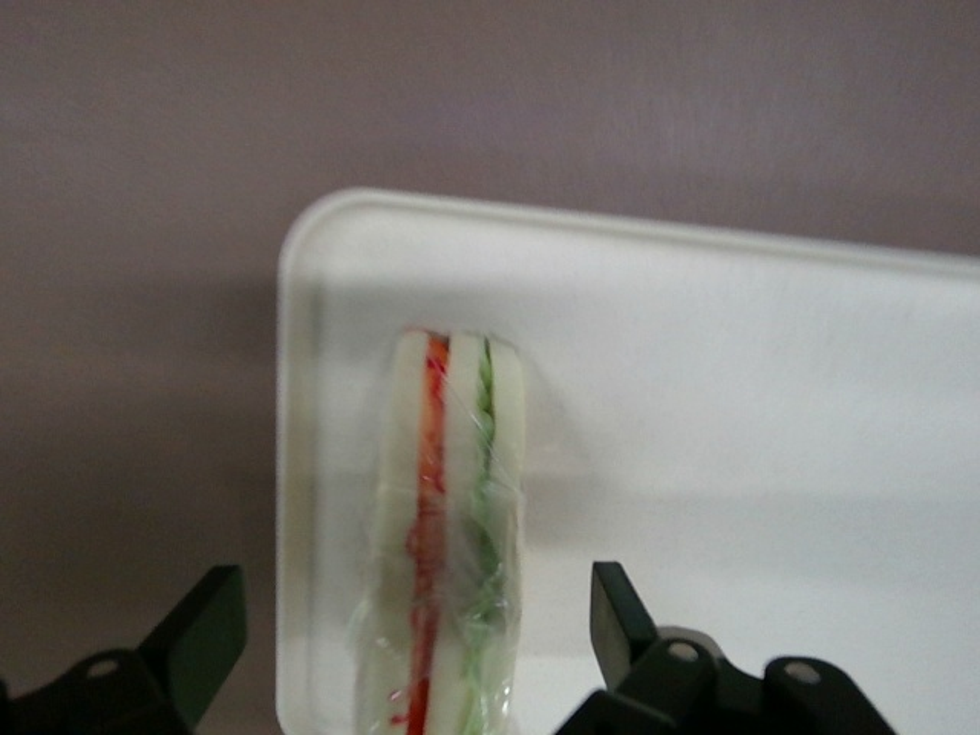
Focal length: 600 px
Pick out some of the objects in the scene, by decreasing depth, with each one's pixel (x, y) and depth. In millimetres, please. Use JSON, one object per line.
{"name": "white tray", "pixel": [777, 440], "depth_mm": 232}
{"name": "wrapped sandwich", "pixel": [443, 597], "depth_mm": 176}

